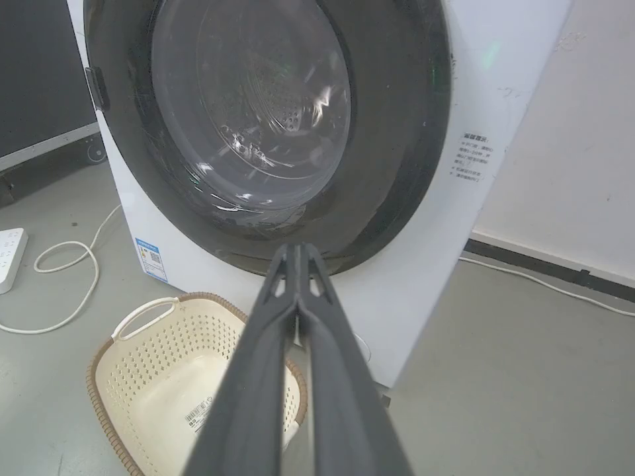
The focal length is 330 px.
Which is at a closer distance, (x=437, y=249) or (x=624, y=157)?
(x=437, y=249)

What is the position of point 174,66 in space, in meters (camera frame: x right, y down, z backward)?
(-0.205, -0.247, -0.441)

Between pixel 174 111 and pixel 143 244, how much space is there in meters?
0.342

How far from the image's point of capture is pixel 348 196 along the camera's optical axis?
366 millimetres

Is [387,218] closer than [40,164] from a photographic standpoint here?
Yes

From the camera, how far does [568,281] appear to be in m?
0.917

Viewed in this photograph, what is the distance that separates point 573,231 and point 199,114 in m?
0.924

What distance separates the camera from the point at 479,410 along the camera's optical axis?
62.7 cm

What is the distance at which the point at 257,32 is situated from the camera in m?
0.375

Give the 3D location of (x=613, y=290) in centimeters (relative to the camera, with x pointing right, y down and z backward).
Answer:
(77.6, 13.8, -88.4)

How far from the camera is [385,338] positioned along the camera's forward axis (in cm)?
53.4

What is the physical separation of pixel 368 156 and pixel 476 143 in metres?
0.104

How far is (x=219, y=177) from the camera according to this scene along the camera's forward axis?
512 mm

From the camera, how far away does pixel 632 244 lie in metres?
0.818

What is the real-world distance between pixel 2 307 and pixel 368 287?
826 millimetres

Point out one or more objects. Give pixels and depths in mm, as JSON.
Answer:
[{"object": "door", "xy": [264, 125], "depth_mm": 449}]

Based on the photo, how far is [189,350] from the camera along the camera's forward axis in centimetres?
61.0

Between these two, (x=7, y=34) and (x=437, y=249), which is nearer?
(x=437, y=249)
